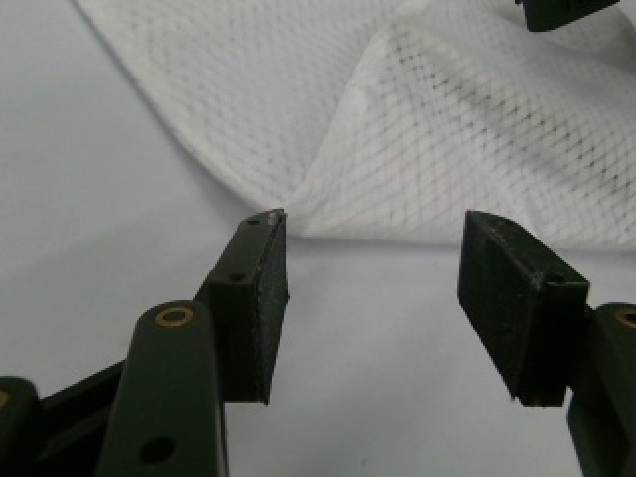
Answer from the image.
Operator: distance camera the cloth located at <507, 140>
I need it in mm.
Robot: 192mm.
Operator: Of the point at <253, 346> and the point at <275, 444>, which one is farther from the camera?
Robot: The point at <275, 444>.
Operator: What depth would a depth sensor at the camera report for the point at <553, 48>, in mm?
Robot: 237mm.
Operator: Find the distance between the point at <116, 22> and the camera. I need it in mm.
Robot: 171mm.
